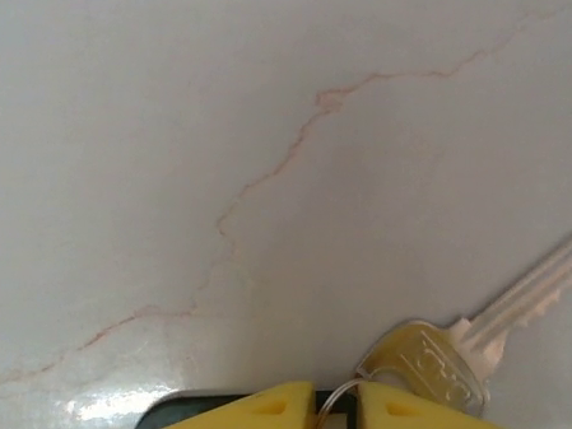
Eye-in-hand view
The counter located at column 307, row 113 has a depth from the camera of 8.5cm.
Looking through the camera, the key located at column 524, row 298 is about 8.9cm away.
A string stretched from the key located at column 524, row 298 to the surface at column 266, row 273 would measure 4.8cm.
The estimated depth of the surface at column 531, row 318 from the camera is 8.9cm.
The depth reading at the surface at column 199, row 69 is 8.5cm.
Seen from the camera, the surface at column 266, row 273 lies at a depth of 9.0cm.
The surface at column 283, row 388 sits 8.5cm from the camera.
